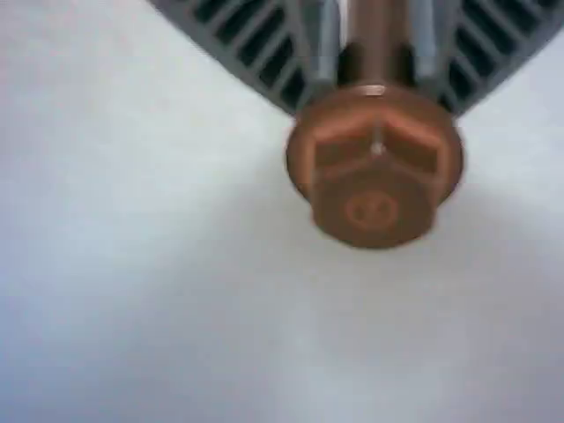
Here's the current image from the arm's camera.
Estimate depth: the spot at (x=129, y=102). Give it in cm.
13.1 centimetres

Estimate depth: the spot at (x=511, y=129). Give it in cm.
11.8 centimetres

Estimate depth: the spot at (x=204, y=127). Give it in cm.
13.3 centimetres

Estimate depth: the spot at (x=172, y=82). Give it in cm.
12.5 centimetres

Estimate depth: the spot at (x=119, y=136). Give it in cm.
13.9 centimetres

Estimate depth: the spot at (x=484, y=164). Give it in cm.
12.6 centimetres

